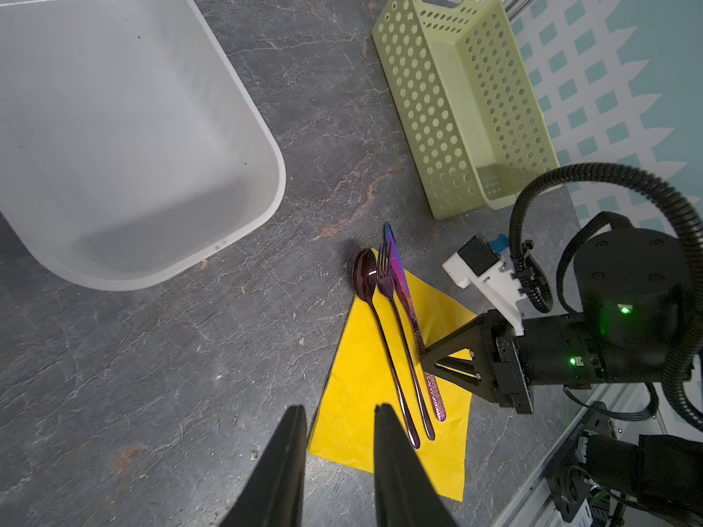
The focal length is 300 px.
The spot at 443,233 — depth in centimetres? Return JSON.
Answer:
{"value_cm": 41}
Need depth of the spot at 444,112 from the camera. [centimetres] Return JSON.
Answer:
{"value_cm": 35}
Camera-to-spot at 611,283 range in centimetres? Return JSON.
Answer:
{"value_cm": 21}
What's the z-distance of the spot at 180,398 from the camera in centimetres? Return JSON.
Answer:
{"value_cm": 23}
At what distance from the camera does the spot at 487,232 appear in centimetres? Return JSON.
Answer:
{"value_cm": 47}
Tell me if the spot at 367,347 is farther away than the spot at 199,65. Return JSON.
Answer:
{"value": true}
